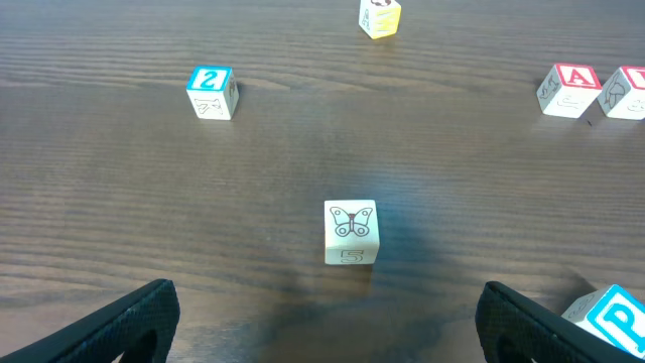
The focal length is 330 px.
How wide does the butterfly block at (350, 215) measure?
Roughly 2.9 centimetres
